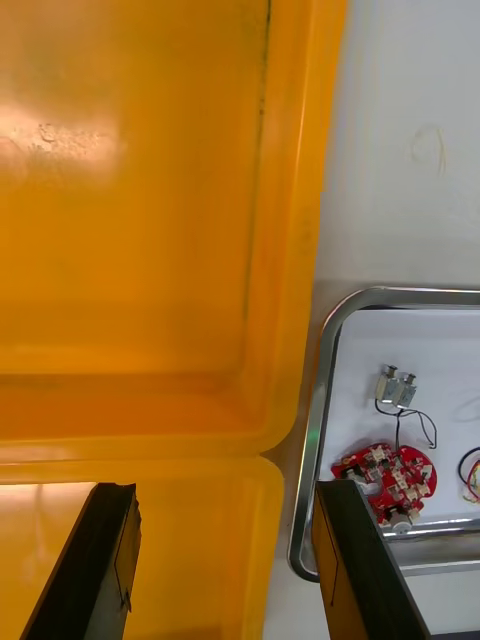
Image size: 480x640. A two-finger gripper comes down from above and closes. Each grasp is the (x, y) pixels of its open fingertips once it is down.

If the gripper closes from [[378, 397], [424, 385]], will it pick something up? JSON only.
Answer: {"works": true}

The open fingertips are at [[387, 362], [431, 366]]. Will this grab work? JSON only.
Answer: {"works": false, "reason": "misses"}

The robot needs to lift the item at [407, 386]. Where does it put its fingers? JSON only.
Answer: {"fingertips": [[385, 385], [419, 391]]}

